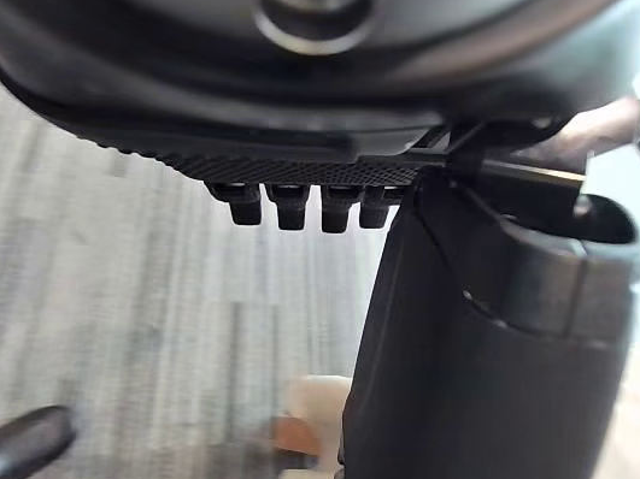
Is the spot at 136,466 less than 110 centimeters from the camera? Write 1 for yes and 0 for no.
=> 1
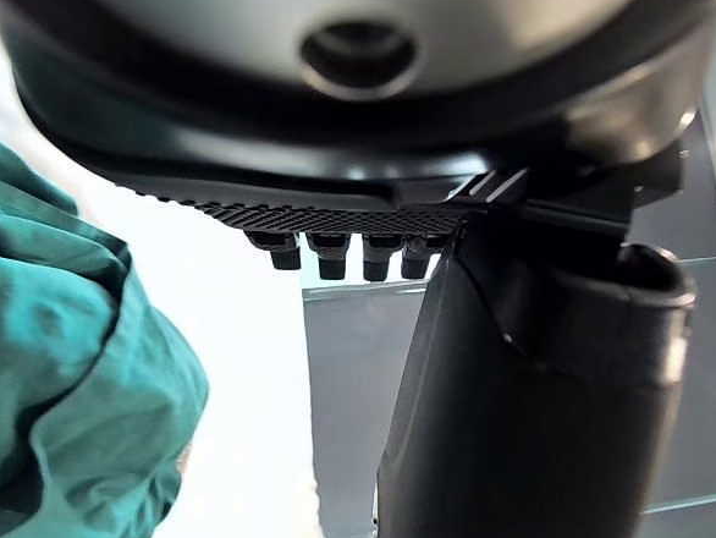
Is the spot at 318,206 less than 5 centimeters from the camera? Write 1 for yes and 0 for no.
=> 0
